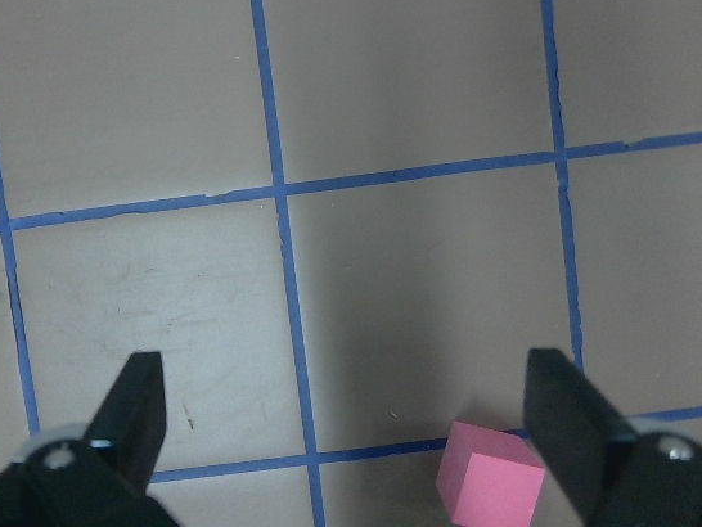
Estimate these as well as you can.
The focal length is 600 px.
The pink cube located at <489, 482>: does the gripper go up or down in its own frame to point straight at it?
Down.
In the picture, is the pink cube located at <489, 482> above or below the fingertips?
Below.
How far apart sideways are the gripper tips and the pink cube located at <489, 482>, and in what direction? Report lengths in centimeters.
12.8 centimeters to the right.
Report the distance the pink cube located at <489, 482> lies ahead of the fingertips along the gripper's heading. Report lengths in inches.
About 10.5 inches.
